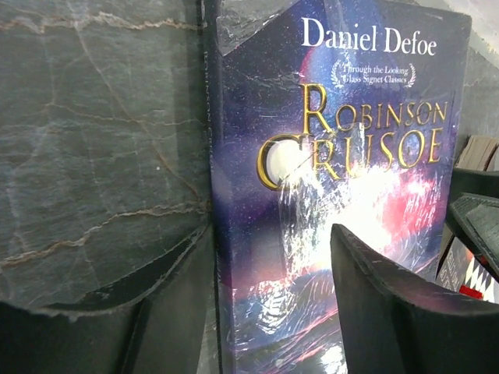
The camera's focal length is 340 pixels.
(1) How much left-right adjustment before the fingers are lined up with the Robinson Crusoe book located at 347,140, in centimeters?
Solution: Something like 3.5 cm to the right.
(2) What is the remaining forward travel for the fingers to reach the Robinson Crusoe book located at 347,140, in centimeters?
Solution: Around 3.8 cm to go.
